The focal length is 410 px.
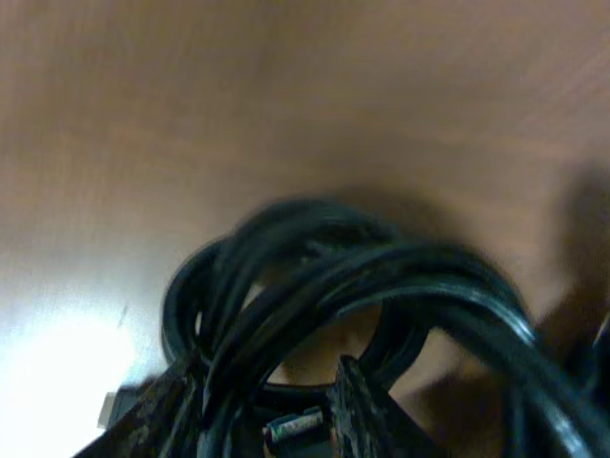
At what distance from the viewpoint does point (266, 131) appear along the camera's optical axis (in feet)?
0.488

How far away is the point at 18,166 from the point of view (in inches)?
7.48

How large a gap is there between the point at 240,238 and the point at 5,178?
0.139 m

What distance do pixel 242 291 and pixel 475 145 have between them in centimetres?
8.4

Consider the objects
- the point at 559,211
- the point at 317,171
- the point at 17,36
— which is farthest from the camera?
the point at 17,36

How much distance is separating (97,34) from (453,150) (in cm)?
16.0

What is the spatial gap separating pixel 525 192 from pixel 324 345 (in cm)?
7.6

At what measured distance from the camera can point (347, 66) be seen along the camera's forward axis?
14.1 centimetres

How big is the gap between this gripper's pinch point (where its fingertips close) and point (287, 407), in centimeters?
3.0

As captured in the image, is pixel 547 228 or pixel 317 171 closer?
pixel 547 228

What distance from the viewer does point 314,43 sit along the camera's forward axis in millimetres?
145

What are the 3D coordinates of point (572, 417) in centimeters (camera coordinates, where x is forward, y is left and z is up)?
(10.7, -6.6, -4.7)

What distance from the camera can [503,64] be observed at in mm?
126

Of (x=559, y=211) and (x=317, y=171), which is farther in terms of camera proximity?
(x=317, y=171)

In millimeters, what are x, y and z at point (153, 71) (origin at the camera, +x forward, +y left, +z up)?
(167, 63, 66)

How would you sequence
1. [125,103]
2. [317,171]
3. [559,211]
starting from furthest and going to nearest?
[125,103] → [317,171] → [559,211]

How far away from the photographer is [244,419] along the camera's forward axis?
0.343 feet

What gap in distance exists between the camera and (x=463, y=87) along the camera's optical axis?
5.08 inches

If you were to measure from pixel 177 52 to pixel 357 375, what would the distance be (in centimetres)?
14.3

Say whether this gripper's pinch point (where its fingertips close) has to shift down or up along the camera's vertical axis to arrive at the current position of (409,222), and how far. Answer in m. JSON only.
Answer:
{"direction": "up", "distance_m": 0.037}

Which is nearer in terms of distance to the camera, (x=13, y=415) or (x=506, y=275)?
(x=506, y=275)

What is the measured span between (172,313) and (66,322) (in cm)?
7.4

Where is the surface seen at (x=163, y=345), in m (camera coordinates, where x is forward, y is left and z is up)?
(0.157, 0.055, -0.045)

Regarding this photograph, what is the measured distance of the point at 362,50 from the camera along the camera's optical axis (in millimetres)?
139

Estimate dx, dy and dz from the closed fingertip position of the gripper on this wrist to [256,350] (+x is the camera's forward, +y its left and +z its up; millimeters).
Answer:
(9, 5, 4)

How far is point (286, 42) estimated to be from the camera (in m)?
0.148

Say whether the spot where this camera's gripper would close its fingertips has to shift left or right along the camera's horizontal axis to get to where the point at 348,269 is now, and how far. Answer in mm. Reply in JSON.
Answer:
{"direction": "right", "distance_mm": 19}
